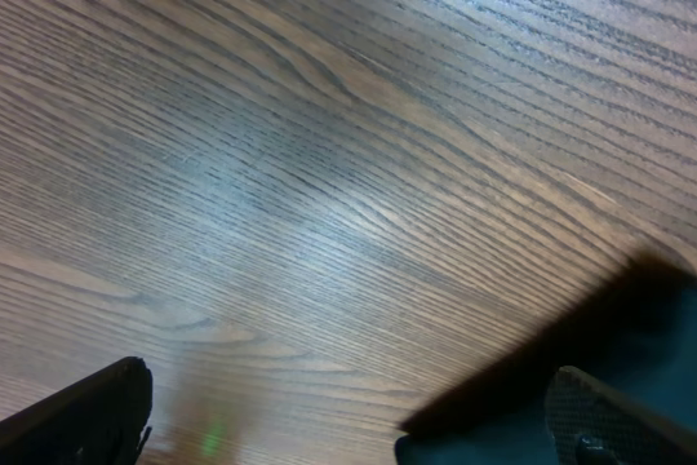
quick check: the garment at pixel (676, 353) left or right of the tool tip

I'm going with right.

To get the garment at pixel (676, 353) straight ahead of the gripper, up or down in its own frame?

It's down.

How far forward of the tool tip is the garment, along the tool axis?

It's 9.8 cm.

